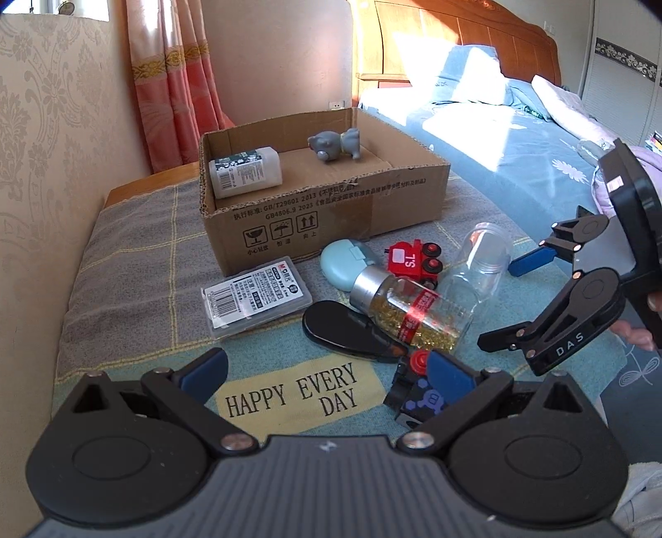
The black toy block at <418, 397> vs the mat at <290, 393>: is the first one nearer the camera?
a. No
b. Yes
b

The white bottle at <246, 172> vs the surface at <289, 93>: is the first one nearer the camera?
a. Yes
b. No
a

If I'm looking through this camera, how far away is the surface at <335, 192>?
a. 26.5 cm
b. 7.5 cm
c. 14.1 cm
a

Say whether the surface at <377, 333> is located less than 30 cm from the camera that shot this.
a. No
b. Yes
b

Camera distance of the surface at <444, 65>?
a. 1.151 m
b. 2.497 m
a

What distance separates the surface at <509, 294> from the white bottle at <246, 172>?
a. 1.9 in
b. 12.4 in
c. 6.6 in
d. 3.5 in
b

